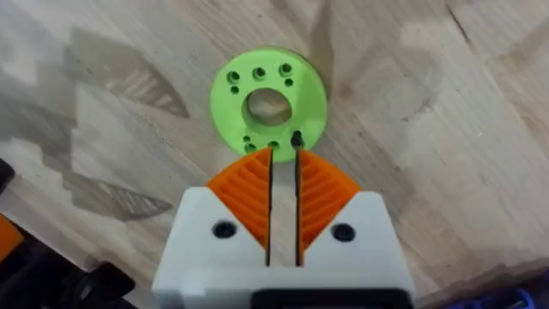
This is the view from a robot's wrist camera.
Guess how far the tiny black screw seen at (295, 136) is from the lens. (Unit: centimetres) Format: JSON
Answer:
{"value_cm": 23.7}
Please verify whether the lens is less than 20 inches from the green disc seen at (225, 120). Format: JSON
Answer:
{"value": true}
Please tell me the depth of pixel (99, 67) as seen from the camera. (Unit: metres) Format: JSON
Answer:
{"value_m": 0.251}
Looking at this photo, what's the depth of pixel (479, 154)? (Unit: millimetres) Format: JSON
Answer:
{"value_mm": 252}
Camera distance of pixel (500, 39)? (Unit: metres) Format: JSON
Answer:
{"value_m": 0.212}
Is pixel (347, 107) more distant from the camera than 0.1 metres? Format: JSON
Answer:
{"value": true}
